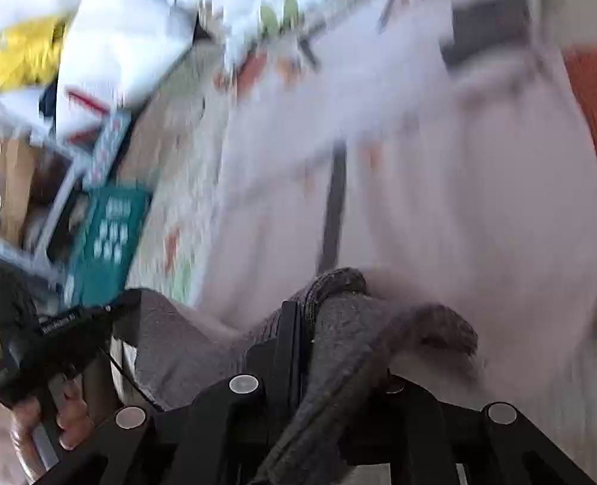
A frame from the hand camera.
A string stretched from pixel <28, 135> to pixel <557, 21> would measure 1223 mm.
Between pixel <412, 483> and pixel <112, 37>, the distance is 938 mm.
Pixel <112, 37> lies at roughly 683 mm from the camera.
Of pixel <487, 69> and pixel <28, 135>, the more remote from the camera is pixel <28, 135>.
